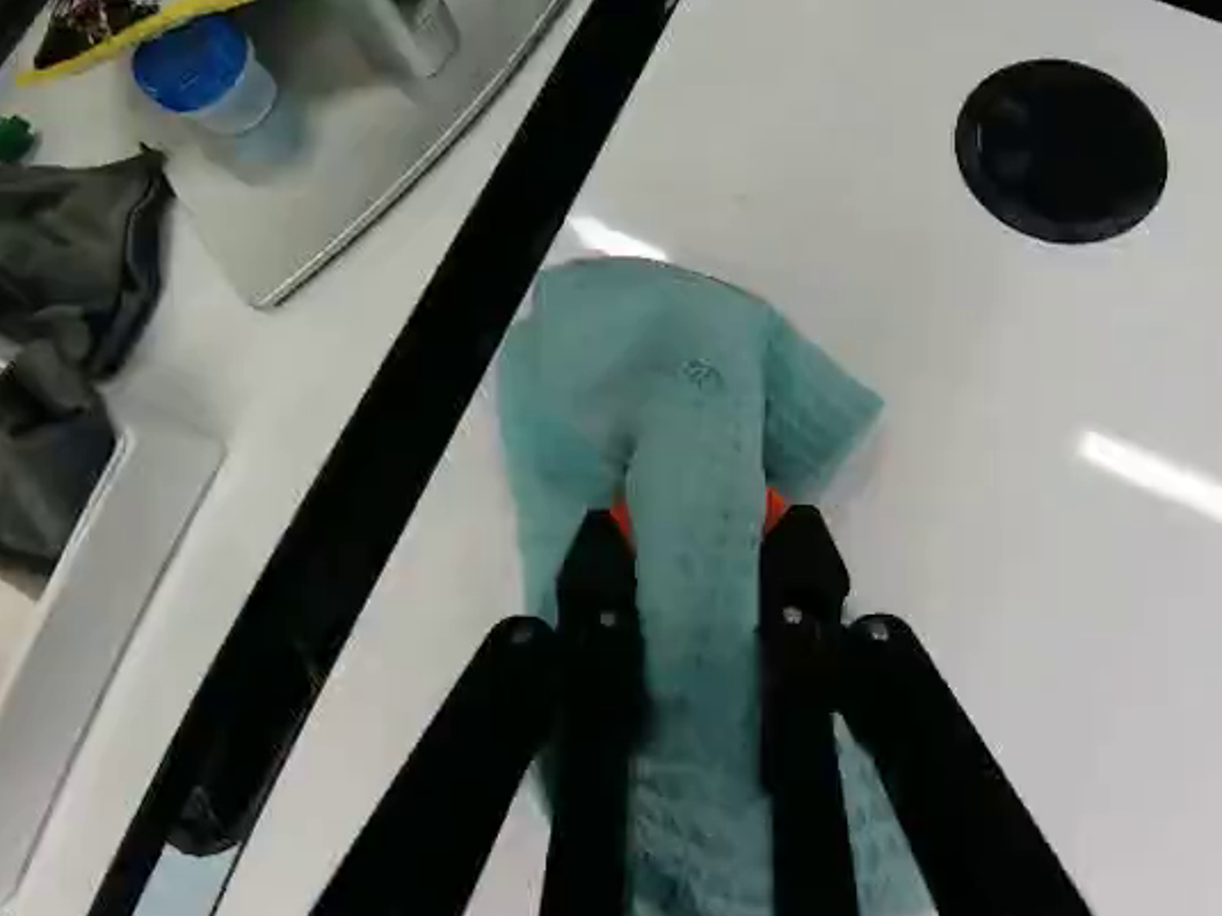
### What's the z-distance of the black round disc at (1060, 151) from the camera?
approximately 230 mm

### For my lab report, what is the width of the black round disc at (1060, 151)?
approximately 90 mm

